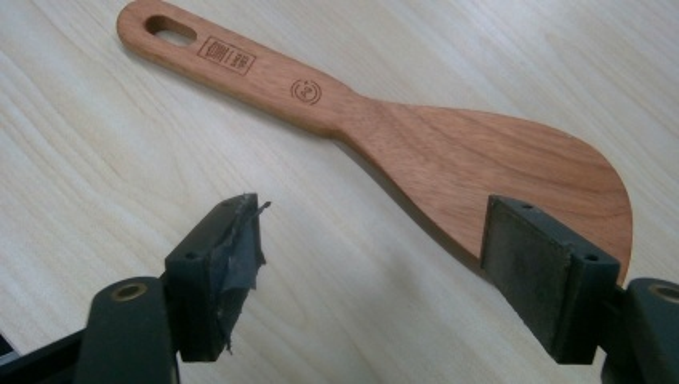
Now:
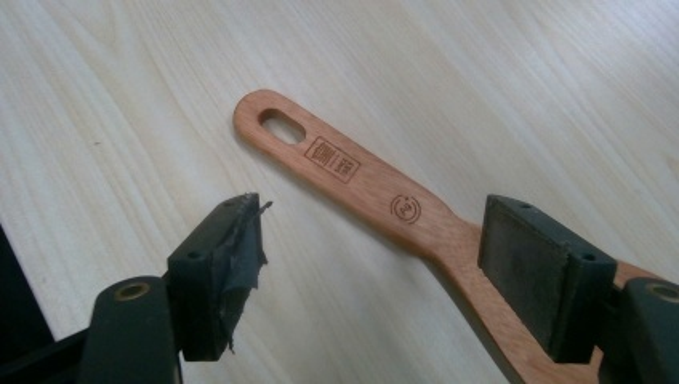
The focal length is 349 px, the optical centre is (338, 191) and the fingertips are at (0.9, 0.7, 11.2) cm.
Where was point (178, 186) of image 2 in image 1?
[68, 103]
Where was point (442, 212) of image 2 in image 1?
[342, 90]
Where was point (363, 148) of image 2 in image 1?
[256, 42]
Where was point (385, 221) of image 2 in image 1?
[287, 105]
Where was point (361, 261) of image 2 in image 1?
[271, 149]
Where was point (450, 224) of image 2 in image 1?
[351, 101]
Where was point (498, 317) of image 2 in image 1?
[410, 177]
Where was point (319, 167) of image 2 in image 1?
[214, 63]
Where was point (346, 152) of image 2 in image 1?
[240, 48]
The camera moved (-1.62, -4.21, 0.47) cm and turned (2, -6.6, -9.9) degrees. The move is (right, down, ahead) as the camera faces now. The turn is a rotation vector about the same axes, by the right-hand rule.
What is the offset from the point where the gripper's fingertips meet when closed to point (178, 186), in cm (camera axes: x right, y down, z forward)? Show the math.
Match in image 1: (68, 103)
Lens distortion: small
Without the rotation = (68, 103) rotated by (-2, 6.6, 9.9) degrees = (145, 84)
Parallax in y = 84 - 186 = -102 px
Pixels from centre = 84 - 191 = -107 px
Depth = (focal length · move down - pixels from centre · move ahead) / parallax = (349 · (-4.21) - (-107) · 0.47) / (-102) = (-1469.29 - (-50.29)) / (-102) = -1419 / (-102) = 13.9 cm
Right of the camera = (x - centre x) · depth / focal length = (178 - 338) · 13.9 / 349 = -6.4 cm
Down from the camera = (y - centre y) · depth / focal length = (186 - 191) · 13.9 / 349 = -0.2 cm
Offset = (right, down, depth) - fingertips = (-6.4, -0.2, 13.9) - (0.9, 0.7, 11.2) = (-7.3, -0.9, 2.7) cm
Between the fingers? no
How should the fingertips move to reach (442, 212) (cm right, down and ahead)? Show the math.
Match in image 1: (342, 90)
Lens distortion: small
Without the rotation = (342, 90) rotated by (-2, 6.6, 9.9) degrees = (398, 108)
Parallax in y = 108 - 212 = -104 px
Pixels from centre = 108 - 191 = -83 px
Depth = (focal length · move down - pixels from centre · move ahead) / parallax = (349 · (-4.21) - (-83) · 0.47) / (-104) = (-1469.29 - (-39.01)) / (-104) = -1430.28 / (-104) = 13.8 cm
Right of the camera = (x - centre x) · depth / focal length = (442 - 338) · 13.8 / 349 = 4.1 cm
Down from the camera = (y - centre y) · depth / focal length = (212 - 191) · 13.8 / 349 = 0.8 cm
Offset = (right, down, depth) - fingertips = (4.1, 0.8, 13.8) - (0.9, 0.7, 11.2) = (3.2, 0.1, 2.6) cm
Between the fingers? no
